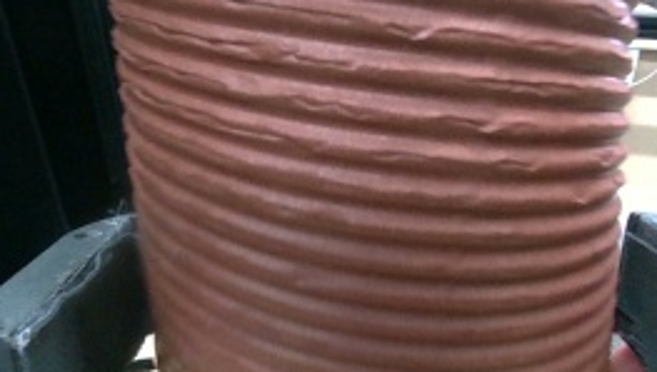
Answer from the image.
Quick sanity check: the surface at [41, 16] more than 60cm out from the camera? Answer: yes
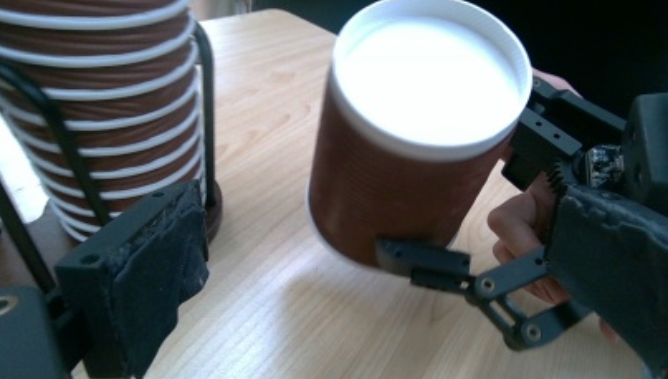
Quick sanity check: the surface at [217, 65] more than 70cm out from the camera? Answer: no
